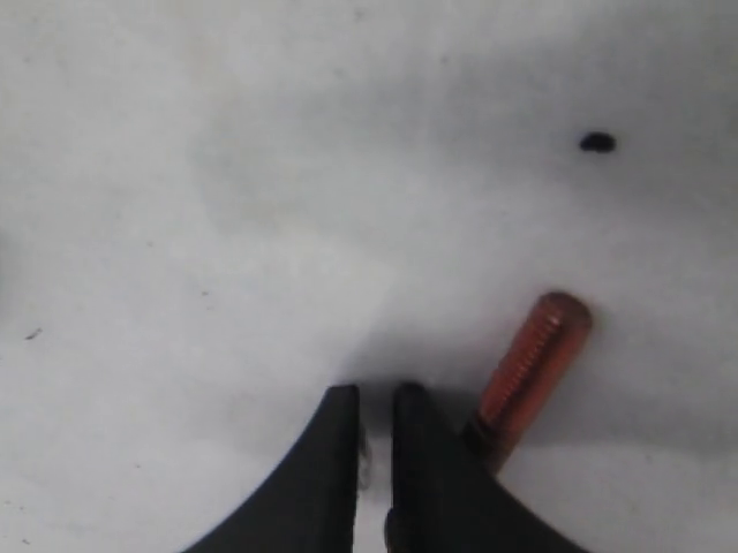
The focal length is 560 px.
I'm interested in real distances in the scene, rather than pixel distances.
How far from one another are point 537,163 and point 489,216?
1.1 centimetres

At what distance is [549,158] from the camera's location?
0.280ft

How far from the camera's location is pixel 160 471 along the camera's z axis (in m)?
0.146

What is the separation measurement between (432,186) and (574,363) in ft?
0.136

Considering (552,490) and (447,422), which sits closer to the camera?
(447,422)

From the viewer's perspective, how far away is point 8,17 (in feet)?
0.294

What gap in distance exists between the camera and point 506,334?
0.336ft

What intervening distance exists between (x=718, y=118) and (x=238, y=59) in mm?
69

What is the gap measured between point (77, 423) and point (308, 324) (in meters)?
0.073

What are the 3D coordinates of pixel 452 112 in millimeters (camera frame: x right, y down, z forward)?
(11, -21, 84)

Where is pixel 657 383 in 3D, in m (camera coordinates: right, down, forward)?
(0.051, 0.024, 0.103)

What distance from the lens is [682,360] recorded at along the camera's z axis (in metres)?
0.100

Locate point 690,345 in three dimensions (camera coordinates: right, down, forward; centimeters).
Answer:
(5.4, 1.6, 9.8)

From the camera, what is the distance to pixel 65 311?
0.399ft

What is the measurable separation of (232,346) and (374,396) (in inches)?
1.23

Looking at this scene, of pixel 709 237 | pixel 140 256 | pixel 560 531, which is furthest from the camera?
pixel 140 256

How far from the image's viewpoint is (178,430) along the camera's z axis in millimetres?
134

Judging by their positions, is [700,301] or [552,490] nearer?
[700,301]

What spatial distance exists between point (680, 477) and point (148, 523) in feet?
0.448

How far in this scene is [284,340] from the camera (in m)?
0.115

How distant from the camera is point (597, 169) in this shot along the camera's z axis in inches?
3.35

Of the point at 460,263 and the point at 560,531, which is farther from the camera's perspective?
the point at 460,263

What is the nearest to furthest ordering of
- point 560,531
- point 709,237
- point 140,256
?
point 560,531 < point 709,237 < point 140,256
